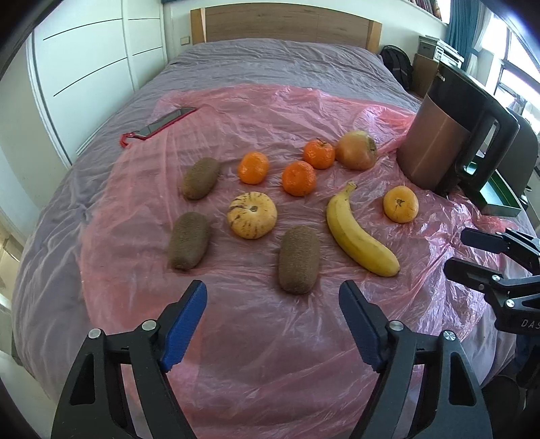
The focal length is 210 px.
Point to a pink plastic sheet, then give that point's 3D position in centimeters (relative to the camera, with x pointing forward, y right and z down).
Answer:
(270, 111), at (35.6, 0.0, -22.4)

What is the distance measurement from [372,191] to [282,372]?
0.25 m

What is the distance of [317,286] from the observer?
194 millimetres

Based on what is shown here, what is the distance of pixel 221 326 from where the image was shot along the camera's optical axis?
0.16 m

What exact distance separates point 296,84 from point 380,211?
498 mm

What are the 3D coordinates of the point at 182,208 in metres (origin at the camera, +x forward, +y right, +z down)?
(0.248, -0.112, -0.025)

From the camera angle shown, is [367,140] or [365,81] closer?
[367,140]

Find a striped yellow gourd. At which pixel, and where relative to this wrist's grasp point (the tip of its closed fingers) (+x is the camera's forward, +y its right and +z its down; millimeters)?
(251, 214), offset (86, -19, -49)

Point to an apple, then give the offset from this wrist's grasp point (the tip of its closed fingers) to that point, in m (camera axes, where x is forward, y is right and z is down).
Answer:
(357, 150), offset (0.149, 0.132, -0.152)

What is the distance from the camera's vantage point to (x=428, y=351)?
0.169 ft

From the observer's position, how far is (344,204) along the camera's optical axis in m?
0.23

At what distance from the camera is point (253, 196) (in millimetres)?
227

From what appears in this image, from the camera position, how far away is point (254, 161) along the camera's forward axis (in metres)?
0.26

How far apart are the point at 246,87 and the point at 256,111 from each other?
0.594 ft

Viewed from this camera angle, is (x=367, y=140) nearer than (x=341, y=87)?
Yes

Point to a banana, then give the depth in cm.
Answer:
(359, 233), 21.3 cm

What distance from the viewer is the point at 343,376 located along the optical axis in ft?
0.44

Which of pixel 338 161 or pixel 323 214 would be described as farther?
pixel 338 161

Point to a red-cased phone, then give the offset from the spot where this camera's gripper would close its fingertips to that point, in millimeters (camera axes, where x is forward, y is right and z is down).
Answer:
(162, 122), offset (273, -260, -288)

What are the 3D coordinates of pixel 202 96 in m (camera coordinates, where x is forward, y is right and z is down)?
(0.453, -0.183, -0.354)

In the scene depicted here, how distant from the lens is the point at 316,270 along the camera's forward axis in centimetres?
19.6

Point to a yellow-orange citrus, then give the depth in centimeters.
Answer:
(401, 204), 23.4 centimeters

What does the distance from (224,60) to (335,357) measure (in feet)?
4.14
